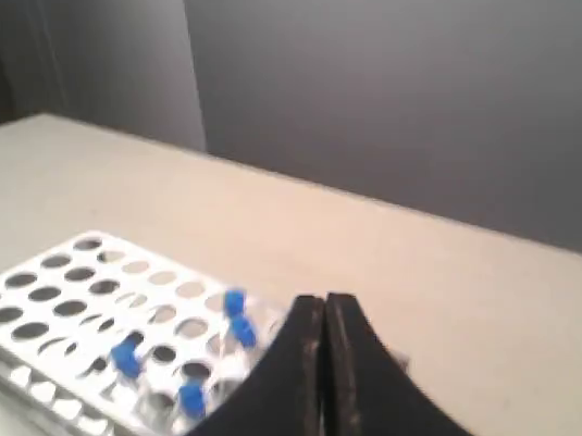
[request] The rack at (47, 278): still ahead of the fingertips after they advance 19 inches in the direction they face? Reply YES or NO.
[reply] NO
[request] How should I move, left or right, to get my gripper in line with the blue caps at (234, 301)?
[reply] left
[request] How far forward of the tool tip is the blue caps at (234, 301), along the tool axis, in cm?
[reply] 14.2 centimetres
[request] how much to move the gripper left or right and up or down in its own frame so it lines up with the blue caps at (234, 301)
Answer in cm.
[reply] left: 4.7 centimetres, then down: 8.1 centimetres
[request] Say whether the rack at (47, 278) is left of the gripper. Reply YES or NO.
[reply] YES
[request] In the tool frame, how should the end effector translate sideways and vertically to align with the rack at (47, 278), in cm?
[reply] left: 18.9 centimetres, then down: 11.5 centimetres
